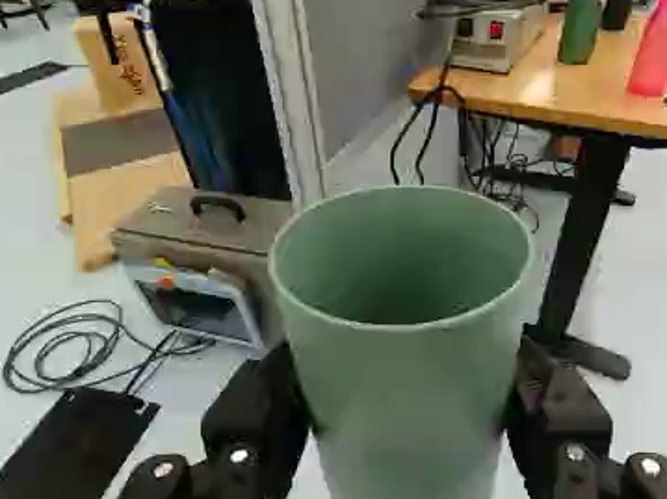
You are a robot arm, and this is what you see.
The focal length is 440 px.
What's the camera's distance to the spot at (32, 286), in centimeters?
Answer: 162.2 centimeters
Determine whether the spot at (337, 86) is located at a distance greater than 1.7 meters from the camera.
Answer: no
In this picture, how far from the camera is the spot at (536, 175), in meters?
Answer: 1.792 meters
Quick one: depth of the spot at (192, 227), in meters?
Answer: 1.105 meters
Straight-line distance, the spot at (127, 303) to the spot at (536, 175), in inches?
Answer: 62.5 inches
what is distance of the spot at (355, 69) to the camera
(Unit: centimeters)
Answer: 73.5 centimeters
